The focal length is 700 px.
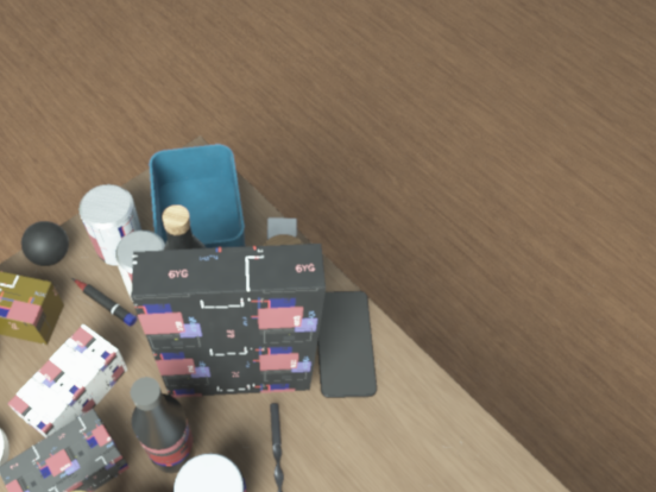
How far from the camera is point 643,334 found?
199.0cm

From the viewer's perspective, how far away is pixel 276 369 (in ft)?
2.831

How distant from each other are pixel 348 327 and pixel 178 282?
36.8cm

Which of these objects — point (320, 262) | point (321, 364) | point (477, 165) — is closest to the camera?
point (320, 262)

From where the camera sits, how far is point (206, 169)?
109.0cm

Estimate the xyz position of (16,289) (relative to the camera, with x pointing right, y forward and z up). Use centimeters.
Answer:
(-42.0, 90.9, -5.8)

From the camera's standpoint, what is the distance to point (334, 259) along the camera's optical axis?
204.1 centimetres

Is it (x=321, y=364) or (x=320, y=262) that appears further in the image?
(x=321, y=364)

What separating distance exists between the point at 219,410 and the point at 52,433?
21.3 cm

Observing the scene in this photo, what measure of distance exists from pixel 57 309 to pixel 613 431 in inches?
58.07

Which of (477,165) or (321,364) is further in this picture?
(477,165)

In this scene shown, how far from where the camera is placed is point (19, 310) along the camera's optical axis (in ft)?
2.932

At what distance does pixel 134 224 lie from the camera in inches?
38.23

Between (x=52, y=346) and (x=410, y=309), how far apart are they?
1.200 metres

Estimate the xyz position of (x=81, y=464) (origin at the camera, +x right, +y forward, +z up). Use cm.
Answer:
(-29.5, 80.7, -26.1)

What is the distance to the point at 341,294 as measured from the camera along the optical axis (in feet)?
3.328

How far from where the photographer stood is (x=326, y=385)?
3.085 feet
